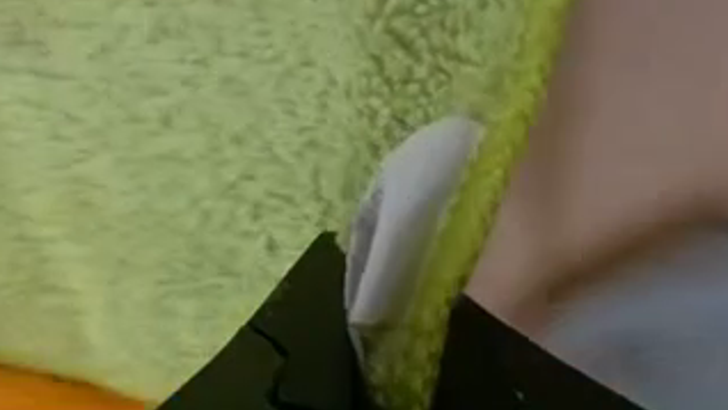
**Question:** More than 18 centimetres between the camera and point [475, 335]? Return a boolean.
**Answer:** False

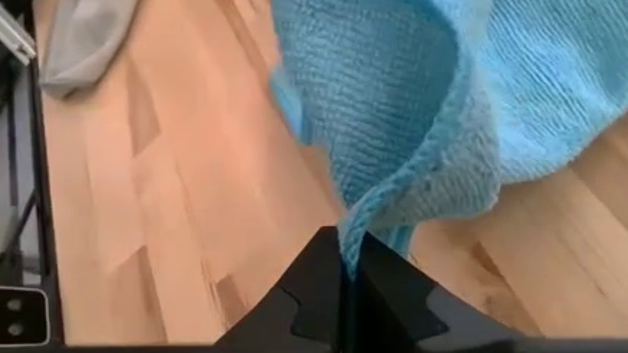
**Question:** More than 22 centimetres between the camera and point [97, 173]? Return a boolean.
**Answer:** True

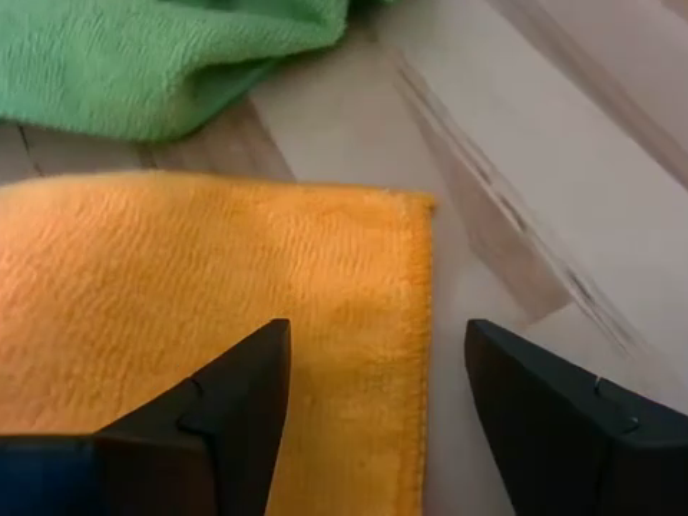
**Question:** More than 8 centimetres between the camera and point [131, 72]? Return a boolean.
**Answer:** True

